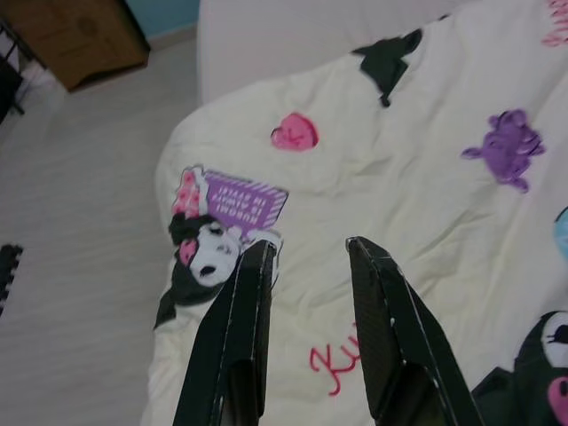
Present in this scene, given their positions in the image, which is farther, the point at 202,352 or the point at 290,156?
the point at 290,156

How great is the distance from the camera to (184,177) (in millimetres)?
542

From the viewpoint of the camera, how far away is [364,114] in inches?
20.37

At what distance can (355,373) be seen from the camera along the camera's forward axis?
35.4 cm

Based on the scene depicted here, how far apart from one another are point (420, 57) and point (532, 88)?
0.156 m

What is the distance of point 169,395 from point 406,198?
354 millimetres

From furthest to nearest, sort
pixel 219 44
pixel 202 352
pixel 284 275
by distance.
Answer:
1. pixel 219 44
2. pixel 284 275
3. pixel 202 352

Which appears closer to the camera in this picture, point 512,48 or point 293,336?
point 293,336

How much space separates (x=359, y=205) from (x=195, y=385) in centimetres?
40.6

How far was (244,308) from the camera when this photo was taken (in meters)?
0.078

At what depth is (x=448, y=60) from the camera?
21.04 inches

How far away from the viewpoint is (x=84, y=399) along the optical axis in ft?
2.698

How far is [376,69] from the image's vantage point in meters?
0.544

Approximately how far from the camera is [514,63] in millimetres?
509

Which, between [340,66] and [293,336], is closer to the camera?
[293,336]

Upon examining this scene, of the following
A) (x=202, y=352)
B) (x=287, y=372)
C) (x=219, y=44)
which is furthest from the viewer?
(x=219, y=44)

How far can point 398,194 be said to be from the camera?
45.0 centimetres

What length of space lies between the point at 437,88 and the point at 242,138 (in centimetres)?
28.9

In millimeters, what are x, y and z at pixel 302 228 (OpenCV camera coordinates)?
(16, 19, 449)

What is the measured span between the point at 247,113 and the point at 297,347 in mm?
351

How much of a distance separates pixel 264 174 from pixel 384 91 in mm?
214

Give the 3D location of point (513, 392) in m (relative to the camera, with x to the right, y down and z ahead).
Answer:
(0.188, 0.151, 0.305)

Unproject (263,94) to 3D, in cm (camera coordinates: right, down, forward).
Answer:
(-4.1, -18.5, 56.5)
